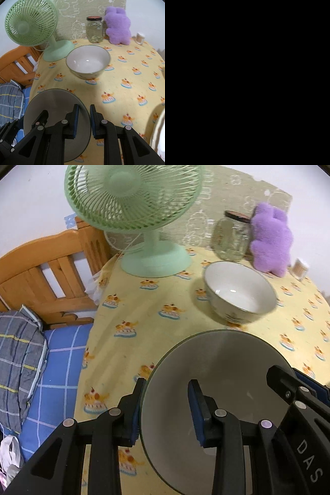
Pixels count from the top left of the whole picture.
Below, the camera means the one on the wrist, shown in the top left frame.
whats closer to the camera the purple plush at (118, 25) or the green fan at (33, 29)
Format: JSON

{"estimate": "green fan"}

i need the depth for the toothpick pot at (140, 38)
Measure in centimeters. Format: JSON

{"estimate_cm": 30.9}

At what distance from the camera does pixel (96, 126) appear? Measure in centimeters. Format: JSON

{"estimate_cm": 7.0}

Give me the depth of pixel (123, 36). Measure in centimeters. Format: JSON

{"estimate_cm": 29.6}

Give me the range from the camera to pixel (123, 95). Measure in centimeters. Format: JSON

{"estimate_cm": 20.9}

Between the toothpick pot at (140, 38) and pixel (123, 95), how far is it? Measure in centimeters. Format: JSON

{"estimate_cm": 38.7}

